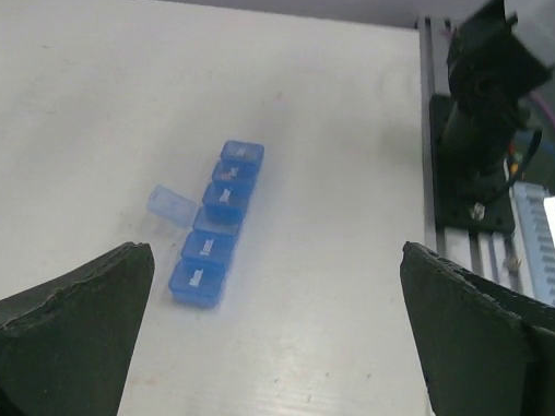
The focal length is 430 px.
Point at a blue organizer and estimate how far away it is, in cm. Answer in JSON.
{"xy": [197, 284], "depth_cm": 32.1}
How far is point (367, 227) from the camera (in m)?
0.39
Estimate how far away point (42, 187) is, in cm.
40.9
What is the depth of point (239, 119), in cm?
48.1
